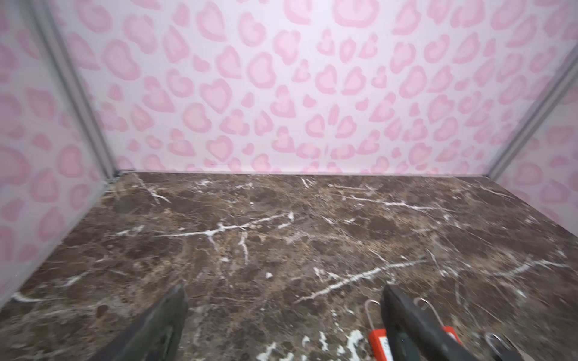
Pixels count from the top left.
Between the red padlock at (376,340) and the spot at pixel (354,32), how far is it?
0.543 m
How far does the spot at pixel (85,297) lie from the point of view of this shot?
0.294 m
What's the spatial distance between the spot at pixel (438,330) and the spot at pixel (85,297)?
0.422 m
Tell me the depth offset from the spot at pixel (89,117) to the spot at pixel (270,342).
-0.194 m
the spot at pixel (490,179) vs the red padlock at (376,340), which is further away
the spot at pixel (490,179)
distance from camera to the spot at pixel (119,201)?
0.449 m
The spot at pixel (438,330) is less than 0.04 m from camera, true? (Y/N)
N
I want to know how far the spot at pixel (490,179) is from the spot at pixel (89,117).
1.143 m
